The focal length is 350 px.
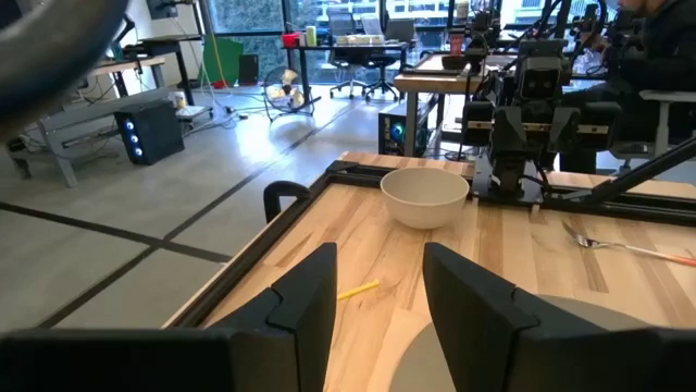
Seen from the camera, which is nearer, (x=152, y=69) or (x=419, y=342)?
(x=419, y=342)

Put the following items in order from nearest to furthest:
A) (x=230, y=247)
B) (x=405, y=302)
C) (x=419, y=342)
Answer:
(x=419, y=342)
(x=405, y=302)
(x=230, y=247)

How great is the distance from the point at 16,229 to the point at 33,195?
0.593 meters

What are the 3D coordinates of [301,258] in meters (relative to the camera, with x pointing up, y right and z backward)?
(-0.094, -0.078, -0.563)

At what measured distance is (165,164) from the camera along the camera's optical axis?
10.707 feet

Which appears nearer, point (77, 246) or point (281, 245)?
point (281, 245)

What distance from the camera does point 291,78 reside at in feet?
14.543

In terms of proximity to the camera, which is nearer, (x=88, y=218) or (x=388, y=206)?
(x=388, y=206)

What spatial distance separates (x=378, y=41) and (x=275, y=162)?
197.4cm

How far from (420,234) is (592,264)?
25.8cm

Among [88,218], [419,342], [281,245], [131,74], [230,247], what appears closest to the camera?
[419,342]

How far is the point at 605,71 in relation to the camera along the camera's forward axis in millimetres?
1757

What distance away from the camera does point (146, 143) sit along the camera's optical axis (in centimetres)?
320.8

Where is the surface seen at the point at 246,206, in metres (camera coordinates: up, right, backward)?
(-0.048, -0.743, -2.510)

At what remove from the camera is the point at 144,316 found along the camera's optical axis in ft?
5.317

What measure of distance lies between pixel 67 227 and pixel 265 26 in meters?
3.792

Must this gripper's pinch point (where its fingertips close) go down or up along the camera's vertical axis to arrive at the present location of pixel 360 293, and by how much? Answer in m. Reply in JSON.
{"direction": "down", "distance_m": 0.110}

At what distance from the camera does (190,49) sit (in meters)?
4.663

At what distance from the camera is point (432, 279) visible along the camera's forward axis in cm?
9.6

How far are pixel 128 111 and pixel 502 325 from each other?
368.9 cm

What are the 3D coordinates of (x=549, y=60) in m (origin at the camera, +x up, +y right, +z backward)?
(0.184, 0.263, -0.462)

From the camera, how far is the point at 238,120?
438.9 cm

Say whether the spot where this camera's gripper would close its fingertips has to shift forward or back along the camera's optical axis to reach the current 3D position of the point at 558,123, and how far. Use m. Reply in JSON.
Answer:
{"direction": "forward", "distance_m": 0.340}

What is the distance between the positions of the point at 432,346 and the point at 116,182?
3.314 metres

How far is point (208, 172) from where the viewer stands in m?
3.067

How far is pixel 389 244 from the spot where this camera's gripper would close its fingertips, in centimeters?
48.3

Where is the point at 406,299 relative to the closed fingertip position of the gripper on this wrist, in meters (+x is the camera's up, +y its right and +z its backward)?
(-0.116, 0.065, -0.363)
